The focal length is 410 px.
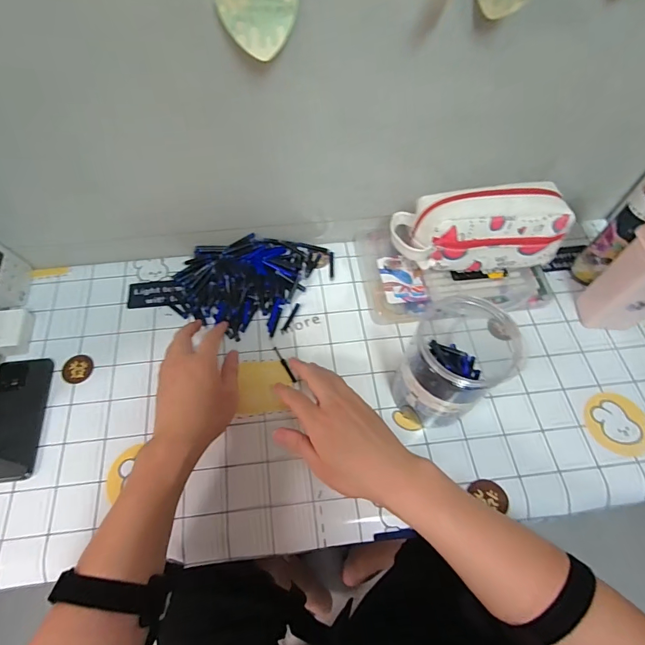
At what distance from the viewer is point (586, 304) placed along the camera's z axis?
1.974ft

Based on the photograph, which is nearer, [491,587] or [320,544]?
[491,587]

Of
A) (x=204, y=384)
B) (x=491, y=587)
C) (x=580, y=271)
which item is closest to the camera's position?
(x=491, y=587)

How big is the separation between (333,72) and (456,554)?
569mm

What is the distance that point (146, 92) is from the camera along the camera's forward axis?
471 millimetres

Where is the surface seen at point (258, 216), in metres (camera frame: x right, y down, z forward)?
(-0.103, -0.169, 0.648)

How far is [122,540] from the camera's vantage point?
33.2 centimetres

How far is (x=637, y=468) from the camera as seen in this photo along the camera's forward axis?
503 mm

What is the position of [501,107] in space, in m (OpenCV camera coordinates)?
(0.230, -0.277, 0.534)

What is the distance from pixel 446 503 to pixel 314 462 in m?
0.129

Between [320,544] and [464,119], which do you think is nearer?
[320,544]

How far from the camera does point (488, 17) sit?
38.7 centimetres

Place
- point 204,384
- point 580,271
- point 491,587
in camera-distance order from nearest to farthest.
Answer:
point 491,587, point 204,384, point 580,271

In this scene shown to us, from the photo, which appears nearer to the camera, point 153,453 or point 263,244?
point 153,453

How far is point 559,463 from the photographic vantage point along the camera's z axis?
0.499 metres

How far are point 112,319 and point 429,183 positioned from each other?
513 millimetres

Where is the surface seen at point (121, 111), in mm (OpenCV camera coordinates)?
(-236, -248, 469)

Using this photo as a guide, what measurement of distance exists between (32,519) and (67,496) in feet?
0.132

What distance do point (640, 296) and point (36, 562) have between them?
0.760 m

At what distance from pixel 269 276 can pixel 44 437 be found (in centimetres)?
34.9

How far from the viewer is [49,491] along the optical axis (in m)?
0.453

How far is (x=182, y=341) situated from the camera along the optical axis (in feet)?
1.554

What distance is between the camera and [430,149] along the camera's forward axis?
0.599 metres
